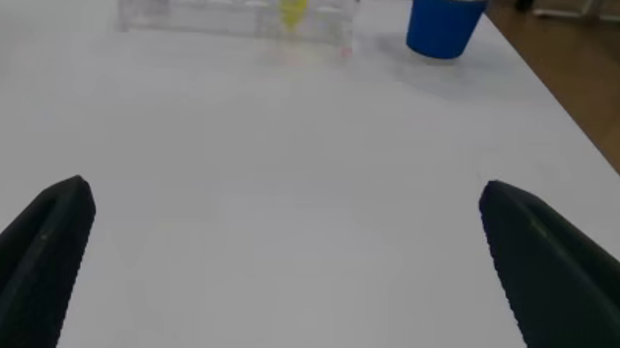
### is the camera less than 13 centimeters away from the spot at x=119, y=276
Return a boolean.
False

